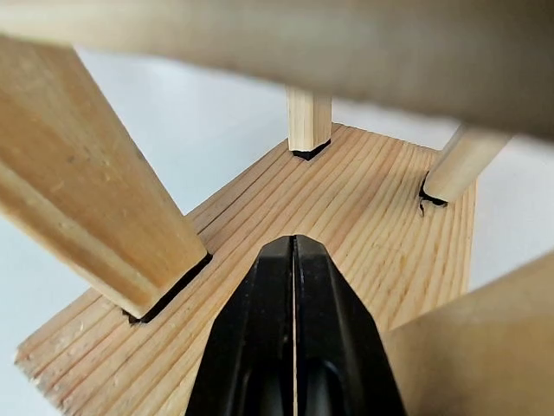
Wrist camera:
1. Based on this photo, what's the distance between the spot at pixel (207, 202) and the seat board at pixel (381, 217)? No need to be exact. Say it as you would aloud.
four inches
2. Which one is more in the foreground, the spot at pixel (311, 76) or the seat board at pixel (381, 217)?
the spot at pixel (311, 76)
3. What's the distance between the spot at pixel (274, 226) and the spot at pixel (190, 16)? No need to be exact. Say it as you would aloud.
four inches
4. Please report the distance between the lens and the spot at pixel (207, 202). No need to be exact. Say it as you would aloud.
seven inches
